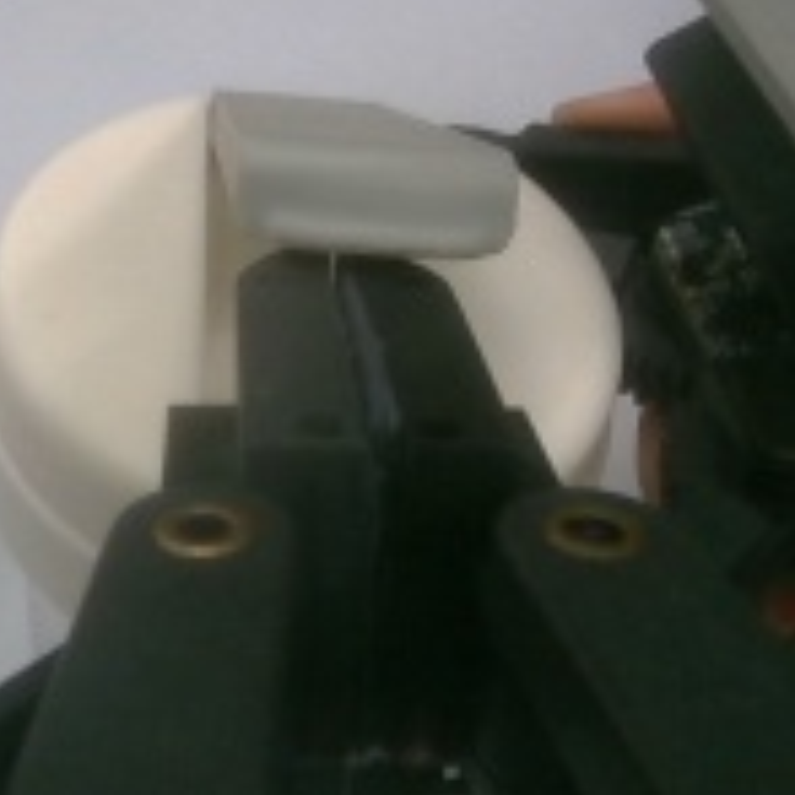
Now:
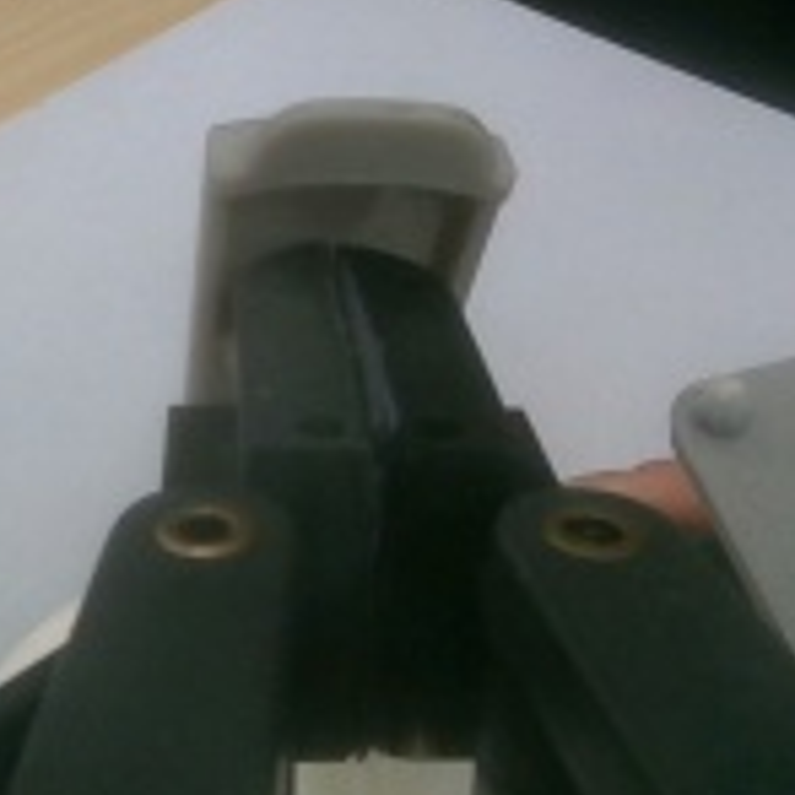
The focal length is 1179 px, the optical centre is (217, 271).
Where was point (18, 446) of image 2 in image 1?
hidden
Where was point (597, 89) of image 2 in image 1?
out of view
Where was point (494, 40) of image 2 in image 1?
out of view
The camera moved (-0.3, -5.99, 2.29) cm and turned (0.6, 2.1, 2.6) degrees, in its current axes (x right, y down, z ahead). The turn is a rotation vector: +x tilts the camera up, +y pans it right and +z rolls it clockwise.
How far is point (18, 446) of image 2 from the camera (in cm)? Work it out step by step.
Match in image 1: hidden, so can't triangulate
Depth ≈ 30.6 cm
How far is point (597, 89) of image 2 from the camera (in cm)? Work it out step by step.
Match in image 1: out of view, so can't triangulate
Depth ≈ 46.2 cm
